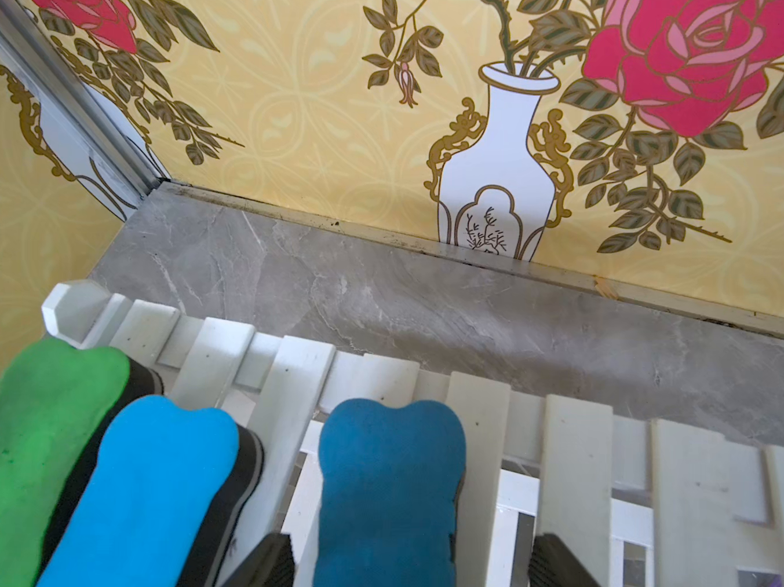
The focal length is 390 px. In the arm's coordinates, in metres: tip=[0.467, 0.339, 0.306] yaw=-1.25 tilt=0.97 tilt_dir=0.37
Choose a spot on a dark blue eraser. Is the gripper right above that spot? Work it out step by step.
Dark blue eraser: pixel (389, 494)
Going straight down, the gripper lands at: (405, 554)
Offset right in the image ≈ -0.003 m
Offset up in the image ≈ 0.013 m
Image right, in the arm's axes = (cos(yaw), sin(yaw)) = (cos(-1.25), sin(-1.25)) = (0.315, -0.949)
Image up, in the arm's axes = (-sin(yaw), cos(yaw)) = (0.949, 0.315)
Move = offset right * image right + offset up * image up = -0.003 * (0.315, -0.949) + 0.013 * (0.949, 0.315) = (0.011, 0.007) m
Goal = tip + move = (0.467, 0.339) + (0.011, 0.007) = (0.478, 0.346) m
Distance to move = sqrt(0.011^2 + 0.007^2) = 0.013 m
Lined up (within 0.02 m)? 0.013 < 0.02, so yes
